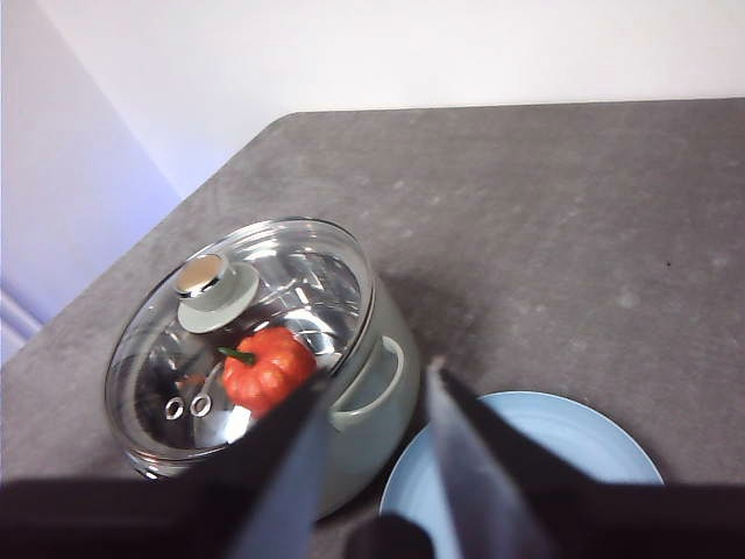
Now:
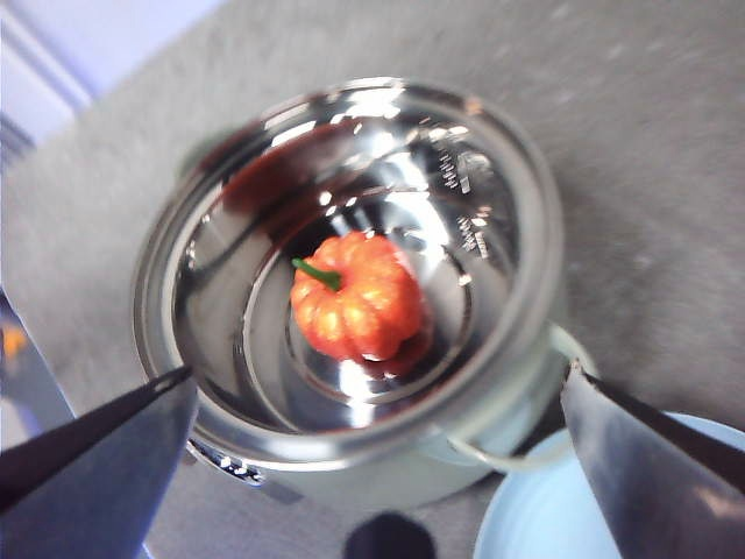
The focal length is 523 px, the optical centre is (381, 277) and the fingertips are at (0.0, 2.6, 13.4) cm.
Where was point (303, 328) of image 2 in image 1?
[232, 395]
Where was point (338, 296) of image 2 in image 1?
[253, 367]
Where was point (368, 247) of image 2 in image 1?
[272, 333]
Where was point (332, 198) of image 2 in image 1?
[249, 322]
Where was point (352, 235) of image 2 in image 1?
[261, 331]
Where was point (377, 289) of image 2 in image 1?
[279, 355]
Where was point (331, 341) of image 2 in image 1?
[251, 397]
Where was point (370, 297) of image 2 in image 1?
[275, 361]
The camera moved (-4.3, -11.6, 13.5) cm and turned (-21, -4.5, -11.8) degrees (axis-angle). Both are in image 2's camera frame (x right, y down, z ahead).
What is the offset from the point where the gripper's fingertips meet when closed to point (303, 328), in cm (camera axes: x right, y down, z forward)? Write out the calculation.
Match in image 1: (232, 395)
Lens distortion: small
With the camera's turn undone = (232, 395) rotated by (21, 4.5, 11.8) degrees = (275, 174)
Shift in y = 174 - 328 = -154 px
Pixels from centre = 174 - 277 = -103 px
Depth = (focal length · move down - pixels from centre · move ahead) / shift = (523 · (-11.6) - (-103) · 13.5) / (-154) = (-6066.8 - (-1390.5)) / (-154) = -4676.3 / (-154) = 30.4 cm
Right of the camera = (x - centre x) · depth / focal length = (303 - 381) · 30.4 / 523 = -4.5 cm
Down from the camera = (y - centre y) · depth / focal length = (328 - 277) · 30.4 / 523 = 3.0 cm
Offset = (right, down, depth) - fingertips = (-4.5, 3.0, 30.4) - (0.0, 2.6, 13.4) = (-4.5, 0.4, 17.0) cm
If I closed now, would that point be between the fingertips? no
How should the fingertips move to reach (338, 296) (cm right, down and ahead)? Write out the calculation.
Match in image 1: (253, 367)
Lens distortion: small
With the camera's turn undone = (253, 367) rotated by (21, 4.5, 11.8) degrees = (299, 150)
Shift in y = 150 - 296 = -146 px
Pixels from centre = 150 - 277 = -127 px
Depth = (focal length · move down - pixels from centre · move ahead) / shift = (523 · (-11.6) - (-127) · 13.5) / (-146) = (-6066.8 - (-1714.5)) / (-146) = -4352.3 / (-146) = 29.8 cm
Right of the camera = (x - centre x) · depth / focal length = (338 - 381) · 29.8 / 523 = -2.5 cm
Down from the camera = (y - centre y) · depth / focal length = (296 - 277) · 29.8 / 523 = 1.1 cm
Offset = (right, down, depth) - fingertips = (-2.5, 1.1, 29.8) - (0.0, 2.6, 13.4) = (-2.5, -1.5, 16.4) cm
If I closed now, would that point be between the fingertips? no
